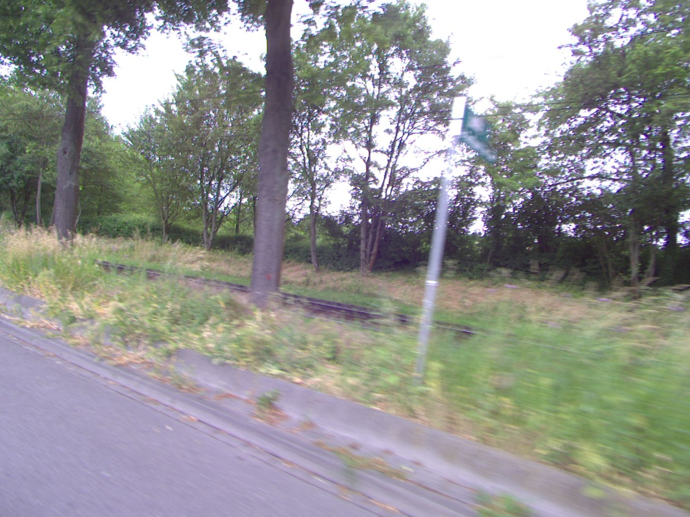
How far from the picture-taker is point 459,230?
21615 millimetres

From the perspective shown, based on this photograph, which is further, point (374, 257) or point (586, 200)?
point (374, 257)

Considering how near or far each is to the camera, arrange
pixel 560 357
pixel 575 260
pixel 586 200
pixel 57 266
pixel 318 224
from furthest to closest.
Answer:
pixel 318 224
pixel 575 260
pixel 586 200
pixel 57 266
pixel 560 357

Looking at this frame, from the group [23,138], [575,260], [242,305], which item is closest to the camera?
[242,305]

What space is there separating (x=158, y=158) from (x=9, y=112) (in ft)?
44.2

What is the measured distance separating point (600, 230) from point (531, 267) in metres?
3.59

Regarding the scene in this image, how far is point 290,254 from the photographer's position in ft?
85.7

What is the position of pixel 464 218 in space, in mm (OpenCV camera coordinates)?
(5850, -1881, 20975)

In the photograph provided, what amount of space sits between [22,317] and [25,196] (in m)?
40.6

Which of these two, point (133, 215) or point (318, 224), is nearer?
point (318, 224)

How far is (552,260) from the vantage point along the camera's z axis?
20631mm

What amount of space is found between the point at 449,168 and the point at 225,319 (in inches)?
158

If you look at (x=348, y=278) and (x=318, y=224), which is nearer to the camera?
(x=348, y=278)

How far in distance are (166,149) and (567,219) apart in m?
23.3

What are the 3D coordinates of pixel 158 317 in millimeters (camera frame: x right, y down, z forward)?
(-2670, 811, 6034)

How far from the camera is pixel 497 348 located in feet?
12.6

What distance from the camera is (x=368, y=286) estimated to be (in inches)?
768

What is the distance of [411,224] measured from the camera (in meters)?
22.7

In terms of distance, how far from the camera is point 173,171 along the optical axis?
1074 inches

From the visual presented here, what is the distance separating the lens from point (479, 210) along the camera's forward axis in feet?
76.6

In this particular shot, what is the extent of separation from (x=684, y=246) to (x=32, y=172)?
46322 mm

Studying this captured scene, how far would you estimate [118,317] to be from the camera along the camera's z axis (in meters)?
5.16

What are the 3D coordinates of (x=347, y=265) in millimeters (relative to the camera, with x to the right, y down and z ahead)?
(157, 396, 24119)
